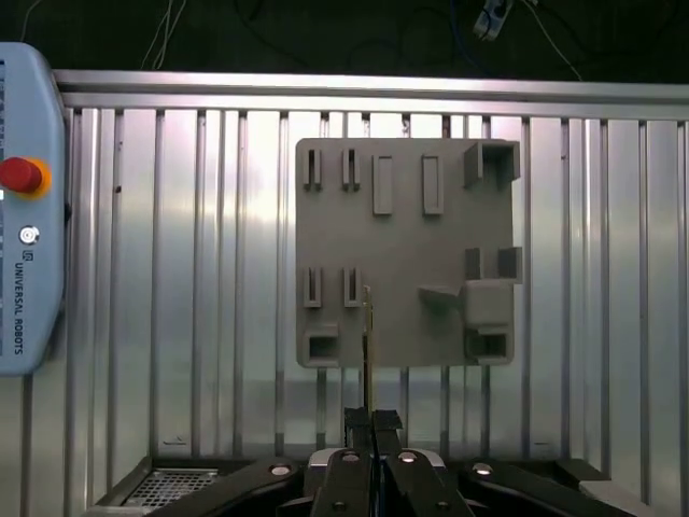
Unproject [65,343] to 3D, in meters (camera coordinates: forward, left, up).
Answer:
(0.402, 0.264, -0.074)

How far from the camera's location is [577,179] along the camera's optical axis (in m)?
0.421

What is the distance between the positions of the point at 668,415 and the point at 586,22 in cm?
130.4

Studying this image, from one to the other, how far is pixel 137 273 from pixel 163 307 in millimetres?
41

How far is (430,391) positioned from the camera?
1.346 feet

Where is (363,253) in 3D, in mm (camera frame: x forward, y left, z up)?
(405, -20, 11)

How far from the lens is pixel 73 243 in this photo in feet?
1.327

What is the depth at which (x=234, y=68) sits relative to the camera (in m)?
1.238

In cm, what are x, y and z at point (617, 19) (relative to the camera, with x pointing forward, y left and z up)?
(128.1, -83.5, 74.4)

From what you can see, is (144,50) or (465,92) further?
(144,50)

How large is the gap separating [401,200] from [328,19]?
1073 millimetres

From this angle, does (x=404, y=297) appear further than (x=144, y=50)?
No

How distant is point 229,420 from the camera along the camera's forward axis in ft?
1.330

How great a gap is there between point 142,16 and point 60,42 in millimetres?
251

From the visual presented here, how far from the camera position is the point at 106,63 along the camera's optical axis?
1.238 metres

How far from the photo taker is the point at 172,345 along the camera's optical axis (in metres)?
0.406

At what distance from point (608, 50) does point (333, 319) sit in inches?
54.63

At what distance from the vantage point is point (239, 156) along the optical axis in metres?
0.415

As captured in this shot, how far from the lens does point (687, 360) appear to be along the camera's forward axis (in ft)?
1.366

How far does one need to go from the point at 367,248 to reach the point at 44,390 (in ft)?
1.100

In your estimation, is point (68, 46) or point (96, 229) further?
point (68, 46)
